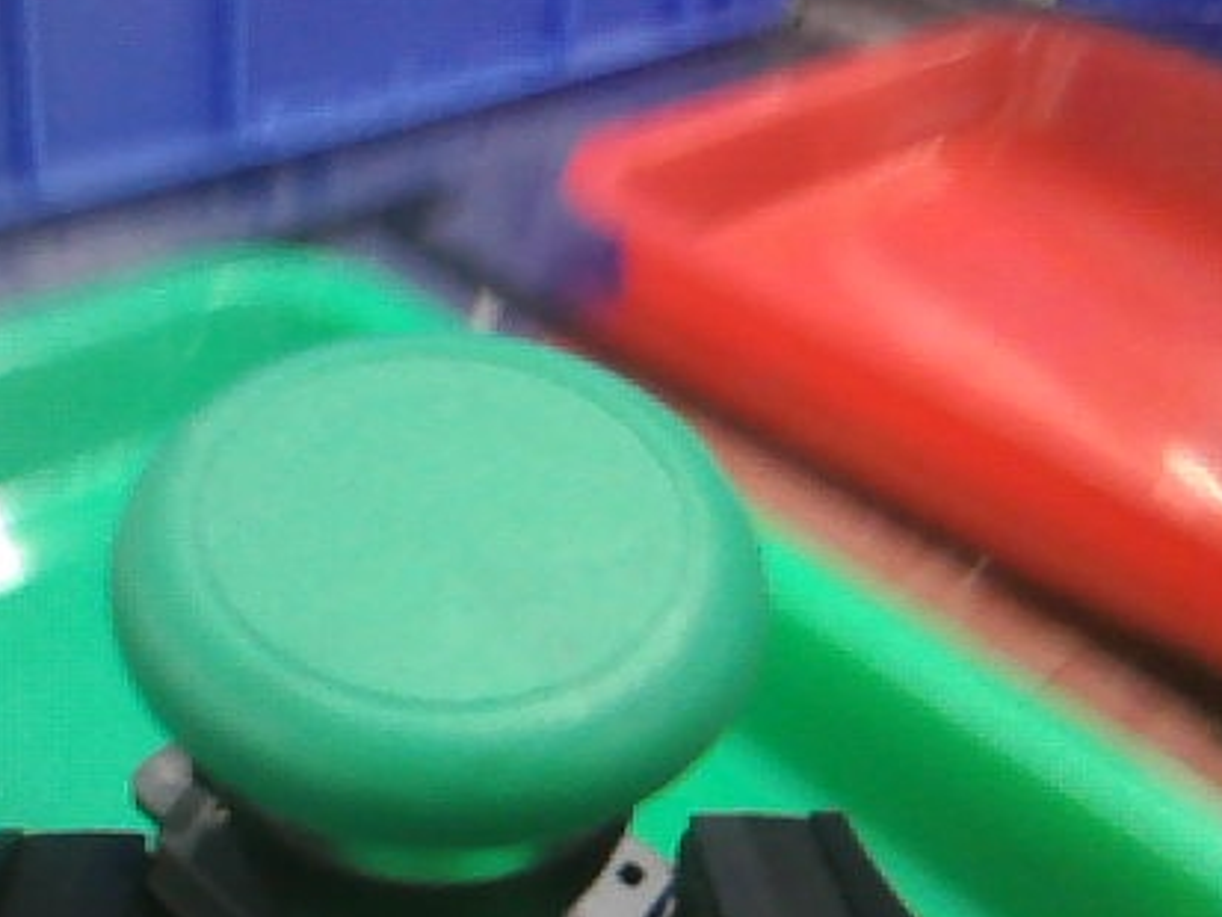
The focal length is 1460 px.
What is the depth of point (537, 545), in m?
0.09
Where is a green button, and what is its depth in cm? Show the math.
Pixel: (439, 587)
Endpoints: (153, 700), (727, 487)
Size in pixels = √((727 − 153)² + (700 − 487)²) = 612 px
Real size ≈ 3.7 cm
Distance from the camera = focal length × real size ÷ size in pixels = 1460 × 3.7 ÷ 612 = 8.8 cm
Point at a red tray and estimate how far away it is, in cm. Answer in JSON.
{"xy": [1037, 273], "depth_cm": 43.0}
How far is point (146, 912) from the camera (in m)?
0.10
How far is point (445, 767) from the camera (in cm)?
7.8
